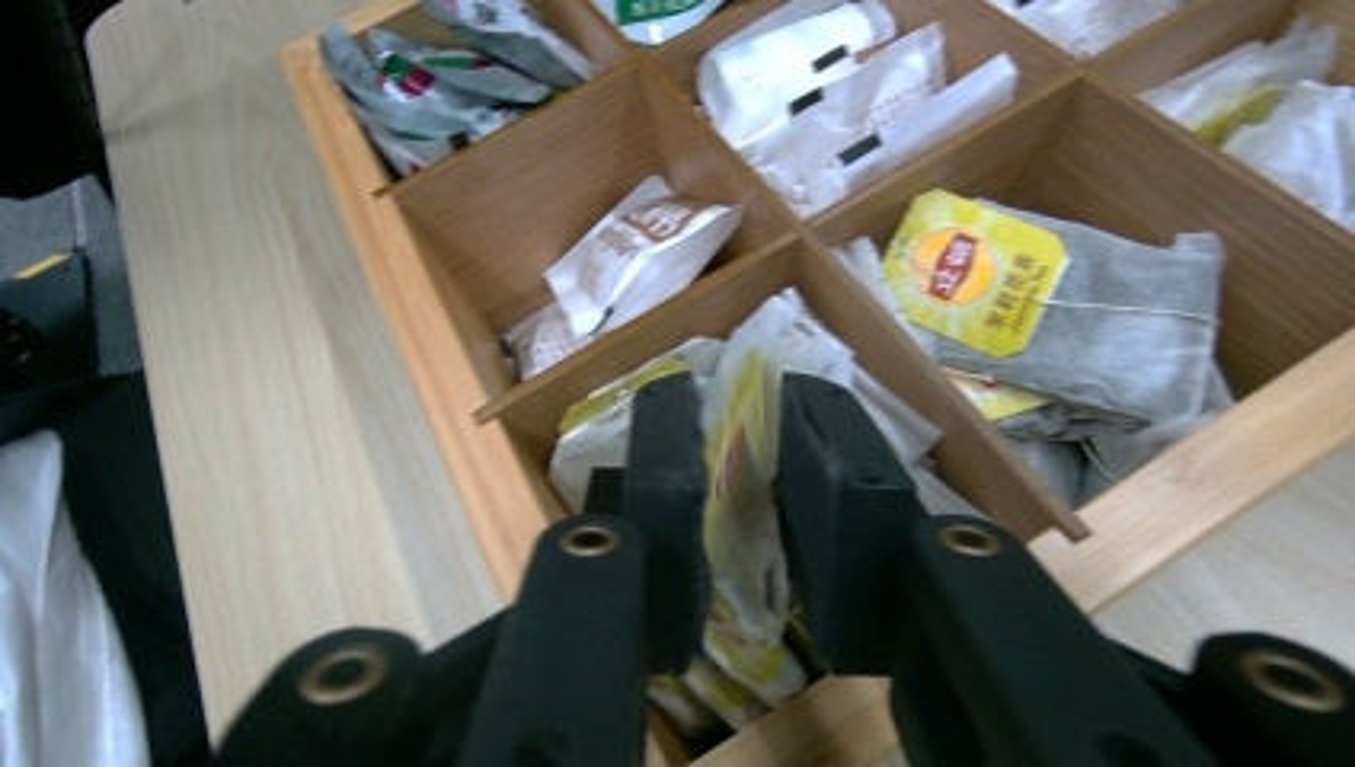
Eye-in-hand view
The estimated width of the yellow tag at x=976, y=263 is 3 centimeters.
In camera coordinates, the yellow tag at x=976, y=263 has a depth of 14 centimeters.
